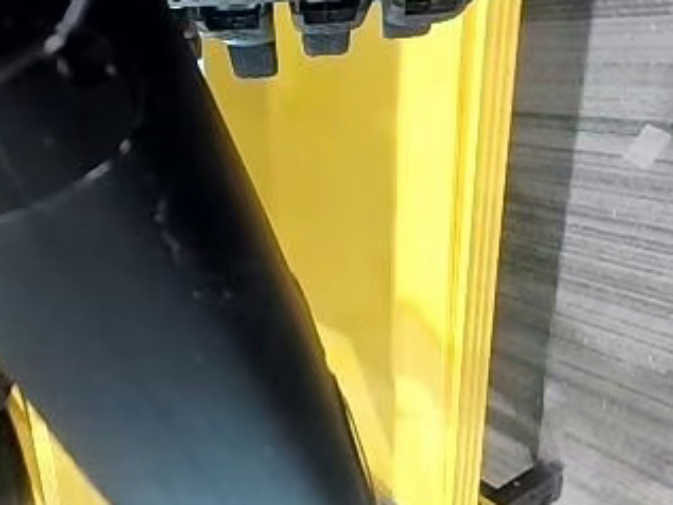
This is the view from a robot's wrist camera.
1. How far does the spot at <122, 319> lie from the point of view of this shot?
About 6.3 cm.
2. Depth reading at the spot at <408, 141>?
About 59.0 cm.
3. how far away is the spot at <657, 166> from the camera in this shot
About 62.1 cm.
